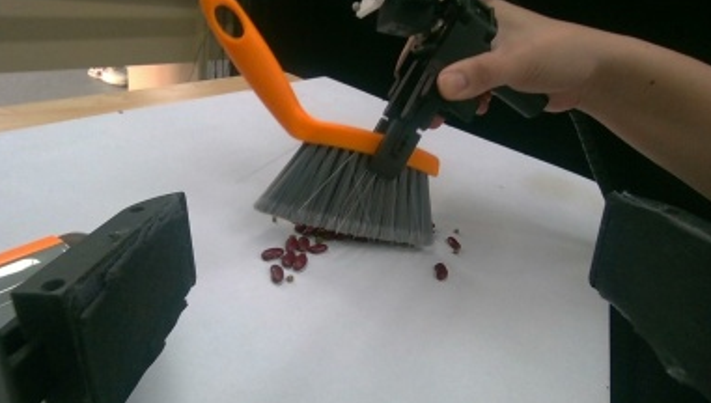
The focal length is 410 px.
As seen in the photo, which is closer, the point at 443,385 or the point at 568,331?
the point at 443,385

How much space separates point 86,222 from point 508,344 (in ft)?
0.96

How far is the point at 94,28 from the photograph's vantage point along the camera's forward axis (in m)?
1.35

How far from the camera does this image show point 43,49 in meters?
1.26

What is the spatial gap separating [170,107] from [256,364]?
0.37m

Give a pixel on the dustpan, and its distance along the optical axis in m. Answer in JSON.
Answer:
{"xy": [0, 260], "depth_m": 0.221}

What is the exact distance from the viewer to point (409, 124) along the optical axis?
0.28m

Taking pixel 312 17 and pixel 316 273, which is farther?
pixel 312 17

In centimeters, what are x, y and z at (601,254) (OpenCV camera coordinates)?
(5.5, 1.2, 9.1)

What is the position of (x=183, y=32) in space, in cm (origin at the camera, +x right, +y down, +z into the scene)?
(-70.0, -68.8, 162.7)

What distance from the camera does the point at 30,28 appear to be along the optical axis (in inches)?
47.42

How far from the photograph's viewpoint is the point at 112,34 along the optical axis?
55.37 inches

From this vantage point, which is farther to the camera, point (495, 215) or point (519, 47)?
point (495, 215)

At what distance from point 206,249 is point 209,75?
174.7 cm

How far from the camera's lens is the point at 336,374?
21.8 cm

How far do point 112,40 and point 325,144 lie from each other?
150.6cm

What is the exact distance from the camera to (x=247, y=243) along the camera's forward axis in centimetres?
29.3

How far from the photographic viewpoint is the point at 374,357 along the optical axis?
0.764ft
